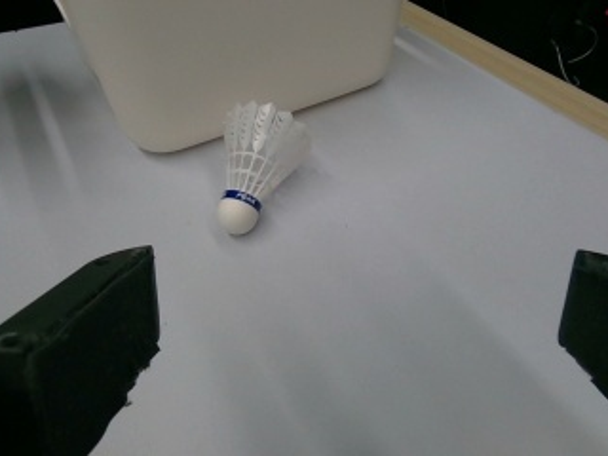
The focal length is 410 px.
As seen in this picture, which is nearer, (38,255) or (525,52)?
(38,255)

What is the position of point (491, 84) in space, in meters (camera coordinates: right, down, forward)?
(0.178, -0.137, 0.387)

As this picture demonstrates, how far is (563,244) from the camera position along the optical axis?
263 mm

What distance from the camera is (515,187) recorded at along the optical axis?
0.30 metres

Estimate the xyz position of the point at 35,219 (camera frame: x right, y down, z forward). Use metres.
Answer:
(-0.181, -0.006, 0.282)

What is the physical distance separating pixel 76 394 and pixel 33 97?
40.2 cm

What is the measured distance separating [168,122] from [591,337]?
0.28 meters

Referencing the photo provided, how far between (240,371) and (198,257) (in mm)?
80

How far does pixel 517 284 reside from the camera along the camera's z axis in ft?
0.80

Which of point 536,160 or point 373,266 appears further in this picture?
point 536,160

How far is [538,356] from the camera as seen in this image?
0.700ft

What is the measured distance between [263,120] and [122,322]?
0.668ft

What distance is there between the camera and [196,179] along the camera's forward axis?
0.30m

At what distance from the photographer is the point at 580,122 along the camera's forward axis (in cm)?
35.9

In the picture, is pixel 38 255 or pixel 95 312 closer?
pixel 95 312

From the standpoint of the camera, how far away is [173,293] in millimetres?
243

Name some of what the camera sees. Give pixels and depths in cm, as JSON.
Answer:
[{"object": "shuttlecock", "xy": [255, 166], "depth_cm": 26.2}]

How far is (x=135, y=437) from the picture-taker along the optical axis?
19.3 cm
